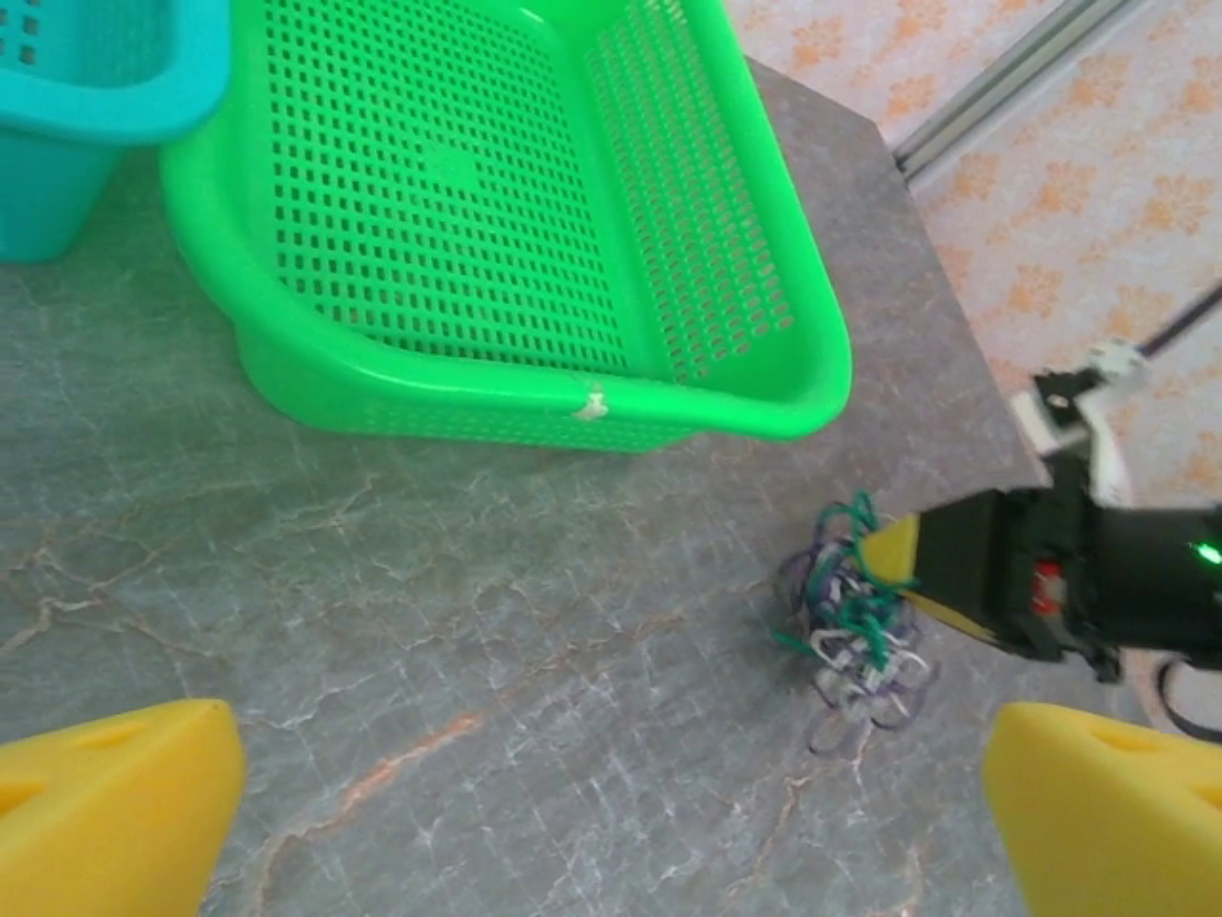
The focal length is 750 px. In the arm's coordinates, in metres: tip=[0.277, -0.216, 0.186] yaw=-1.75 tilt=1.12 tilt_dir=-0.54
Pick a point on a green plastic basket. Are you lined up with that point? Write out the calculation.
Green plastic basket: at (506, 220)
Going straight down, the gripper lands at: (267, 839)
Error right in the image ≈ 0.051 m
Error up in the image ≈ 0.279 m
Image right, in the arm's axes = (cos(yaw), sin(yaw)) = (cos(-1.75), sin(-1.75)) = (-0.178, -0.984)
Image up, in the arm's axes = (-sin(yaw), cos(yaw)) = (0.984, -0.178)
Move = error right * image right + error up * image up = 0.051 * (-0.178, -0.984) + 0.279 * (0.984, -0.178) = (0.265, -0.100) m
New position = tip + move = (0.277, -0.216) + (0.265, -0.100) = (0.542, -0.316) m
Distance to move = sqrt(0.265^2 + (-0.100)^2) = 0.283 m
Lined up (within 0.02 m)? 0.283 >= 0.02, so no
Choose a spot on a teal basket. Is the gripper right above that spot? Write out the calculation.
Teal basket: at (100, 94)
Going straight down, the gripper lands at: (267, 839)
Error right in the image ≈ -0.092 m
Error up in the image ≈ 0.138 m
Image right, in the arm's axes = (cos(yaw), sin(yaw)) = (cos(-1.75), sin(-1.75)) = (-0.178, -0.984)
Image up, in the arm's axes = (-sin(yaw), cos(yaw)) = (0.984, -0.178)
Move = error right * image right + error up * image up = -0.092 * (-0.178, -0.984) + 0.138 * (0.984, -0.178) = (0.152, 0.066) m
New position = tip + move = (0.277, -0.216) + (0.152, 0.066) = (0.429, -0.150) m
Distance to move = sqrt(0.152^2 + 0.066^2) = 0.166 m
Lined up (within 0.02 m)? 0.166 >= 0.02, so no
